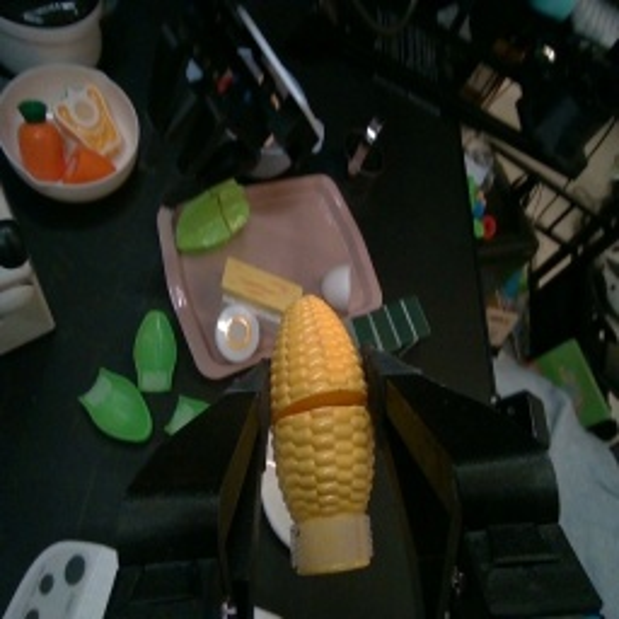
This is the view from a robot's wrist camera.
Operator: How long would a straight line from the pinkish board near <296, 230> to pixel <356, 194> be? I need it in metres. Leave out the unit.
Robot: 0.090
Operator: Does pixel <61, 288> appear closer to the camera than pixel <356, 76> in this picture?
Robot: yep
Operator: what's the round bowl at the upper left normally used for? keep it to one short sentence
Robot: it's normally used for holding or serving food.
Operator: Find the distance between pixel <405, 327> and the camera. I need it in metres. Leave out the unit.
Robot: 0.366
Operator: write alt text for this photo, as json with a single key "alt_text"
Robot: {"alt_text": "a gripper holding a toy corn cob above a dark table with a pink tray and other toy food"}
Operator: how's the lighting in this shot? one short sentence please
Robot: it's pretty dim, with a lot of the dark areas losing detail.
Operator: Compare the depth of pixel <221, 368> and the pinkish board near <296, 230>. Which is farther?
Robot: pinkish board near <296, 230>
